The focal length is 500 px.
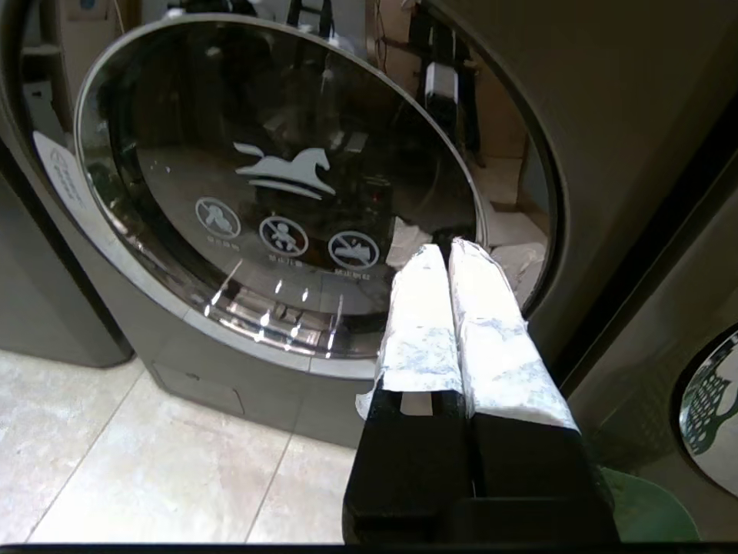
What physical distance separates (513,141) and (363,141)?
125 mm

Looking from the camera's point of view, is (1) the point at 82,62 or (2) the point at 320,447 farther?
(2) the point at 320,447

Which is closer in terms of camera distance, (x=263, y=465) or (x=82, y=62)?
(x=82, y=62)

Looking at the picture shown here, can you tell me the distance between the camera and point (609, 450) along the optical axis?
701 millimetres

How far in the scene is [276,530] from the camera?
0.875m

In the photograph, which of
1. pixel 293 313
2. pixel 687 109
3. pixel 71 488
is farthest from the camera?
pixel 71 488

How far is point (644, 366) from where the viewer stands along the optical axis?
0.536 metres

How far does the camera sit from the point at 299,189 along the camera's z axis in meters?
0.486

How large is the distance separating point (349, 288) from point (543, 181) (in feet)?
0.887

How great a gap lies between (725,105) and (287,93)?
0.328 metres

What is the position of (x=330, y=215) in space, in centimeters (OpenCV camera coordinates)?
(-3.8, -6.2, 50.2)

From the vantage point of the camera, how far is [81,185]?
551mm

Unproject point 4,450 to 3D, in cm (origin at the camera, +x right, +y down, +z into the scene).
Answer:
(-66.6, 31.8, 94.8)

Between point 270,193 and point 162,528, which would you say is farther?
point 162,528

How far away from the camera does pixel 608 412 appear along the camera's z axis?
632mm

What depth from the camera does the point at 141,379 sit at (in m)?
1.049

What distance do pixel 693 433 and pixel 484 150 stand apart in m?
0.456

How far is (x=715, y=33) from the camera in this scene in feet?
0.911

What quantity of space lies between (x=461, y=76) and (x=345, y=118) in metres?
0.107

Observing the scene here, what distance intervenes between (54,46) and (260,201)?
20.9cm

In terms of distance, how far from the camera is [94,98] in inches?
18.24

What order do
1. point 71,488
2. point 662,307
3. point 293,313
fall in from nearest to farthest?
1. point 662,307
2. point 293,313
3. point 71,488

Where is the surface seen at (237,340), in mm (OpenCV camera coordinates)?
(-185, 89, 713)
